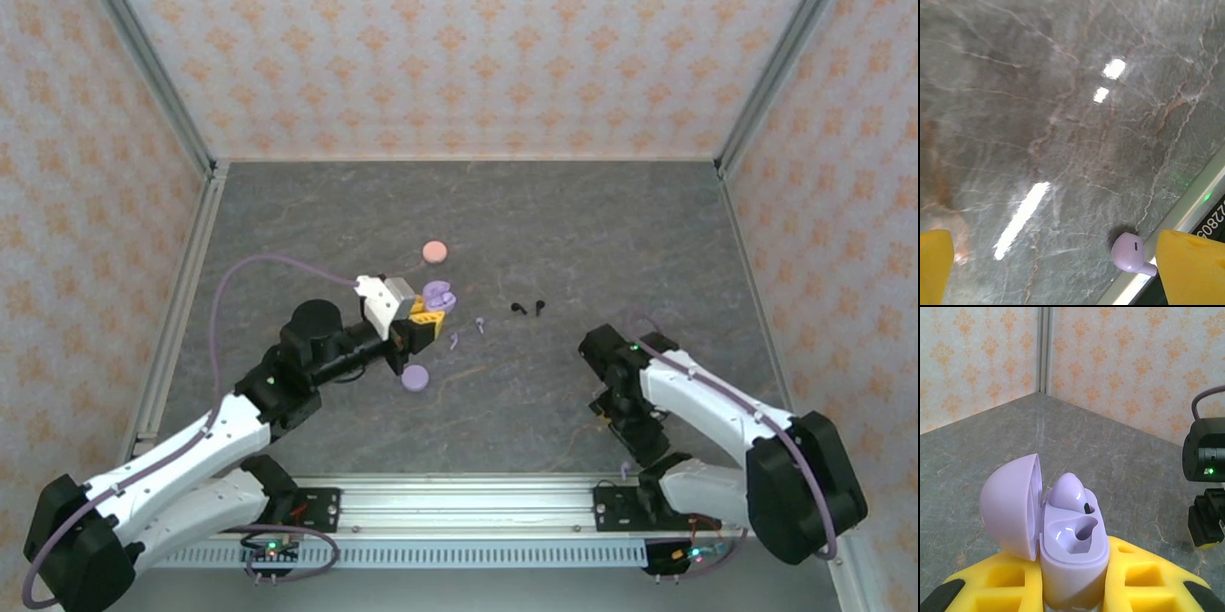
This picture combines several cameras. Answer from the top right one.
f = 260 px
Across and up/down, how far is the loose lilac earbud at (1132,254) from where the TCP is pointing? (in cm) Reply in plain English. Aiming the tool tip at the loose lilac earbud at (1132,254) without moving forward requires 3.4 centimetres to the right and 2.1 centimetres down.
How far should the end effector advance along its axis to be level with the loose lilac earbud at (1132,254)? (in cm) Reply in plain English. Looking down the gripper's axis, the fingertips are behind the loose lilac earbud at (1132,254) by 1.2 centimetres.
